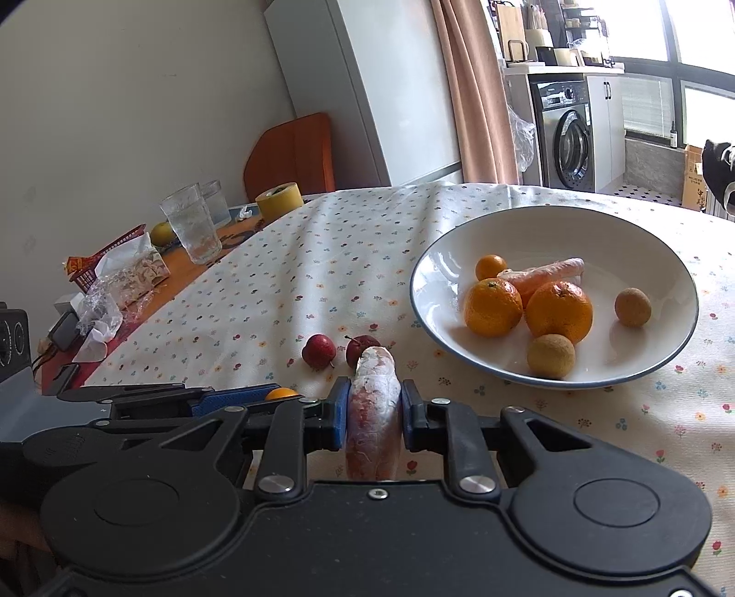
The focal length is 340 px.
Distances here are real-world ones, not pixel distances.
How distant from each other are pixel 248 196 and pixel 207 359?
116.2 centimetres

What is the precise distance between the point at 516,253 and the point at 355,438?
23.0 cm

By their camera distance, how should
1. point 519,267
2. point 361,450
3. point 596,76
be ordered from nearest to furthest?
1. point 361,450
2. point 519,267
3. point 596,76

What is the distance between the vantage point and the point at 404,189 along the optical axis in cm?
52.4

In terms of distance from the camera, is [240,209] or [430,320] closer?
[430,320]

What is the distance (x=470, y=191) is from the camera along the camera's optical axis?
1.464ft

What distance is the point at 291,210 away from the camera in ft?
1.84

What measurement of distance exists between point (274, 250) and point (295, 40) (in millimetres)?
1024

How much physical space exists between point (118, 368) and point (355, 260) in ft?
1.04

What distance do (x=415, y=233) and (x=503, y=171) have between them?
1004 mm

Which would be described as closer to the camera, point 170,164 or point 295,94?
point 170,164

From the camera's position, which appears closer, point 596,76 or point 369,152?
point 369,152

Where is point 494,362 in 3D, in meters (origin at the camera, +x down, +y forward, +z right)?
(0.036, 0.196, 0.070)

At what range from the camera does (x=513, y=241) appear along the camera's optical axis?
0.916ft

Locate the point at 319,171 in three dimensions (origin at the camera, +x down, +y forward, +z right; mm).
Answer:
(-428, 1045, -191)

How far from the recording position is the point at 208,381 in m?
0.26

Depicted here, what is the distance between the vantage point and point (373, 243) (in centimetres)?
39.1

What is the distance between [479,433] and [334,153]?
4.039ft

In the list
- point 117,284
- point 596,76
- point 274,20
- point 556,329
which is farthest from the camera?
point 596,76

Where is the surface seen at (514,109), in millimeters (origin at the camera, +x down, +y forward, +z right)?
(-870, 1279, 615)

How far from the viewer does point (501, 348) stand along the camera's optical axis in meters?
0.21

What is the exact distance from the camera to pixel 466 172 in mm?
1154

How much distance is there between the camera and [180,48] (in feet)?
2.88
